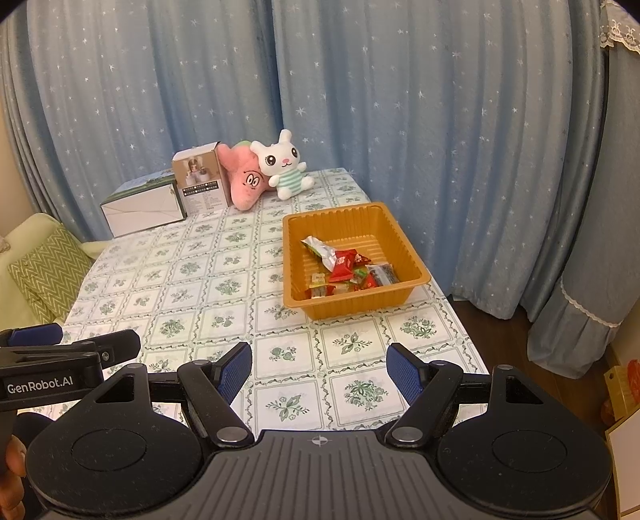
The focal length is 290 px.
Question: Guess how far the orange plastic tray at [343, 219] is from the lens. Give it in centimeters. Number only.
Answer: 61.4

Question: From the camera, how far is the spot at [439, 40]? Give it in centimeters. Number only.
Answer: 65.6

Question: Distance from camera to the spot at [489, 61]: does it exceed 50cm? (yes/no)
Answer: Yes

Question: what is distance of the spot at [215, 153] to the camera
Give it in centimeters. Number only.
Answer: 73.6

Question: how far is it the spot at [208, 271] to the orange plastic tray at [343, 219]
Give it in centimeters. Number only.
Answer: 30.4

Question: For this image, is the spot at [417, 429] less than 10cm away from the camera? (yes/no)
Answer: Yes

